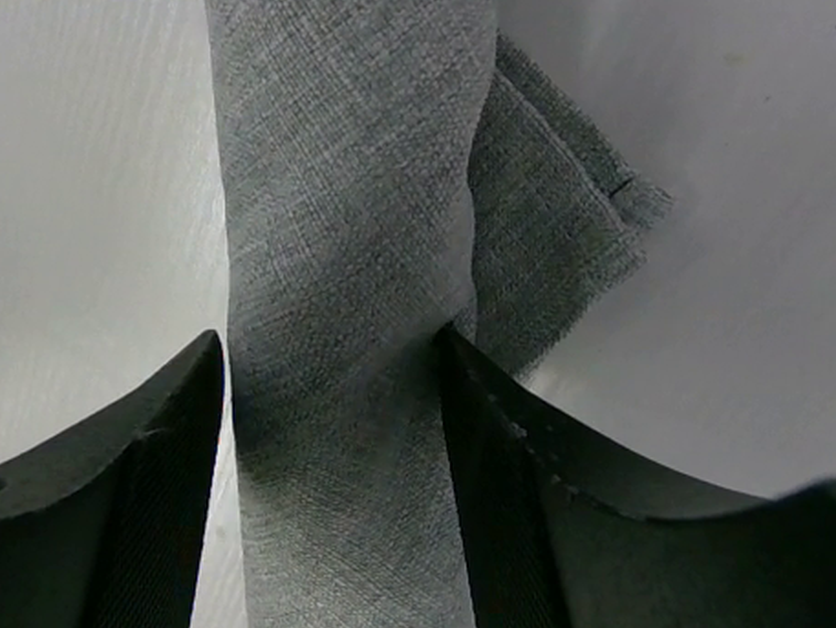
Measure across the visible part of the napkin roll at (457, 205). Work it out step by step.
Physical size ≈ 7.7 cm
Opposite edges: (228, 226), (651, 188)
Size in pixels = sqrt((651 - 228)^2 + (226 - 188)^2) = 425 px
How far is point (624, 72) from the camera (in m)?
0.13
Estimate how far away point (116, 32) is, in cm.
16.2
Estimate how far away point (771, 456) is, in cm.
14.1
